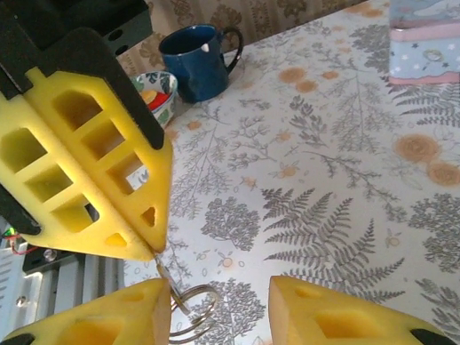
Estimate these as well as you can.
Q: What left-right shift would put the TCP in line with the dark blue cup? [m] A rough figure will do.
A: left by 0.03m
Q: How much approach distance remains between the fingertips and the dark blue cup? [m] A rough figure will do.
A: 0.41m
